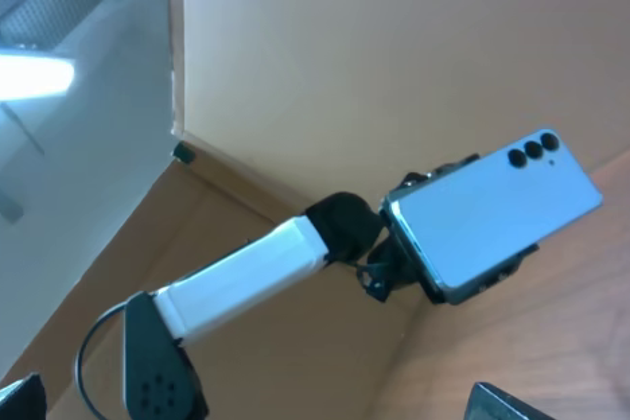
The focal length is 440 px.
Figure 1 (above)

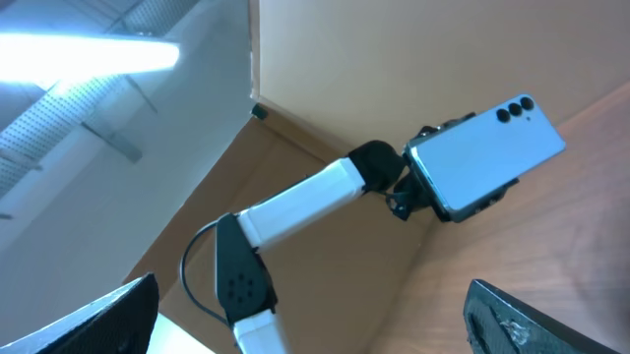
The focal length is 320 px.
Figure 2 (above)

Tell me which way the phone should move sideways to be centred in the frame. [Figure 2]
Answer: left
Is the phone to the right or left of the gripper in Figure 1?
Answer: right
